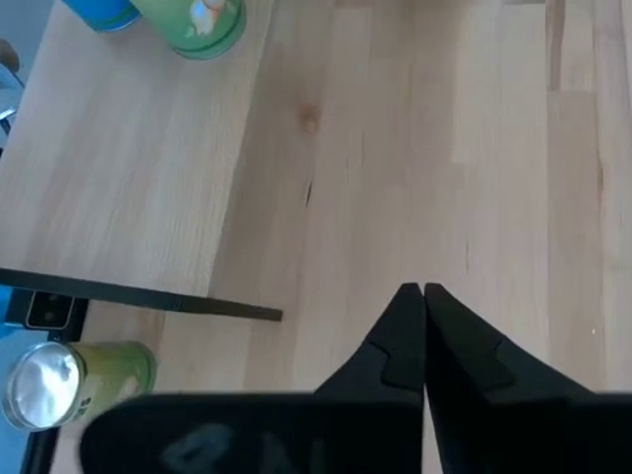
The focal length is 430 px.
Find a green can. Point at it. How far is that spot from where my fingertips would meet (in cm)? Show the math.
Where the fingertips would meet: pixel (416, 306), depth: about 10.9 cm
Green can: pixel (70, 379), depth: about 33.1 cm
Ahead = object depth - fingertip depth = 33.1 - 10.9 = 22.2 cm
Right of the fingertips: about -25.1 cm
Down from the fingertips: about 9.7 cm
Straight-line distance = sqrt(ahead^2 + right^2 + down^2) = sqrt(22.2^2 + (-25.1)^2 + 9.7^2) = 34.9 cm
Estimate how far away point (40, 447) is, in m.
0.425
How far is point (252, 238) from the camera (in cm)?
44.2
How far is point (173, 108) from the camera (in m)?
0.318
